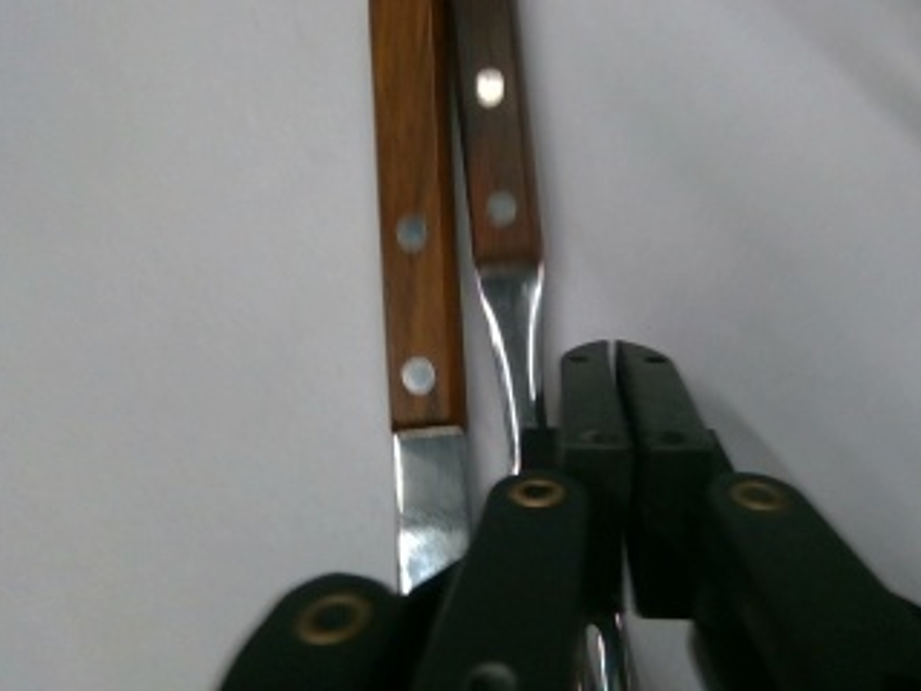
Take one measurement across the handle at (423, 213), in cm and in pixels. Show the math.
Real size ≈ 1.4 cm
Opposite edges: (382, 216), (454, 212)
Apparent size = √((454 − 382)² + (216 − 212)²) = 72 px
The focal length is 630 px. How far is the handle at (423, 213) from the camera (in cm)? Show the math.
Distance = focal length × real size ÷ apparent size = 630 × 1.4 ÷ 72 = 12.2 cm
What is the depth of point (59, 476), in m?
0.119
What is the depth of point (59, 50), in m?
0.146
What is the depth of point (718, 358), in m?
0.120
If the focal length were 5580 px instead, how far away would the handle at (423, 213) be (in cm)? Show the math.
Distance = focal length × real size ÷ apparent size = 5580 × 1.4 ÷ 72 = 108.5 cm
